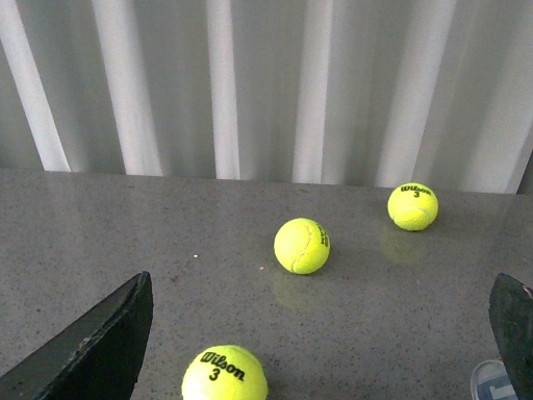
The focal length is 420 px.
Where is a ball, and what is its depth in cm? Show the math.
Position in the image: (224, 384)
Opposite edges: (182, 390), (267, 390)
Apparent size = 267 - 182 = 85 px
True size ≈ 6.6 cm
Depth = focal length · true size / apparent size = 420 · 6.6 / 85 = 32.6 cm
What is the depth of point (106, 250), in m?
0.534
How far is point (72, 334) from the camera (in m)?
0.075
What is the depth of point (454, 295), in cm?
49.6
